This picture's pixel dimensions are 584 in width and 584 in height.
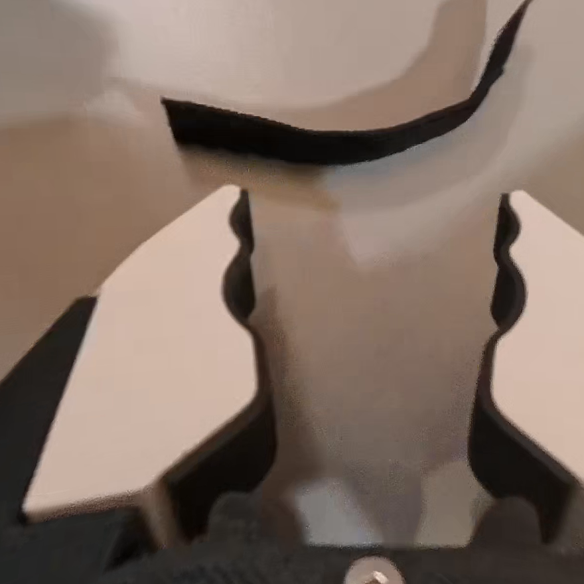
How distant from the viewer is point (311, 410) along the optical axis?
165 mm

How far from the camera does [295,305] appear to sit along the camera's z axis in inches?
6.66

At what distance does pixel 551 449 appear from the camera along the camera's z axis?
6.7 cm

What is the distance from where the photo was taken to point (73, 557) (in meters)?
0.07

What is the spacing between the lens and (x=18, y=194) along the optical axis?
0.17m

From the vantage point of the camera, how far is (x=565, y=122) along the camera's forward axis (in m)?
0.18

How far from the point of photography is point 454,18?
0.18 m

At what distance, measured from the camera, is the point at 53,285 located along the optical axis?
17.0cm

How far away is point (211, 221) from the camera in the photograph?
0.12 m
